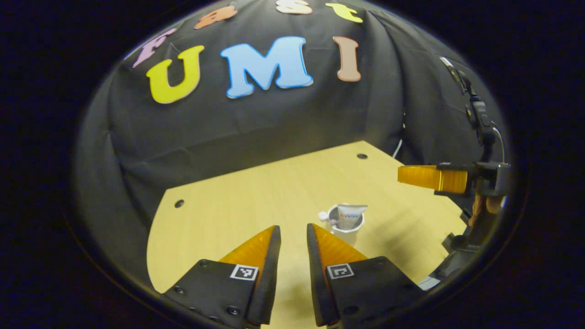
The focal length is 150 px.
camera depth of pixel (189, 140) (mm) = 466
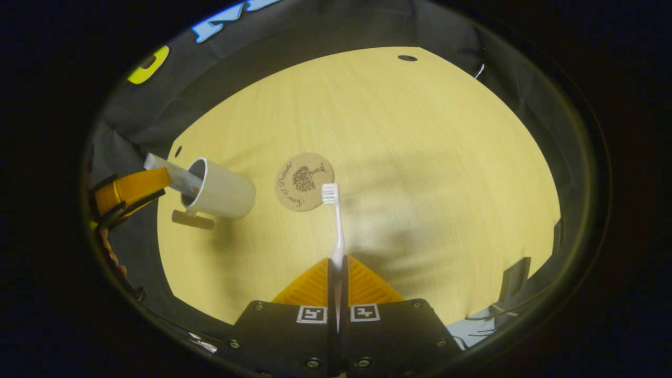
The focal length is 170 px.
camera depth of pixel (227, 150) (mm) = 308
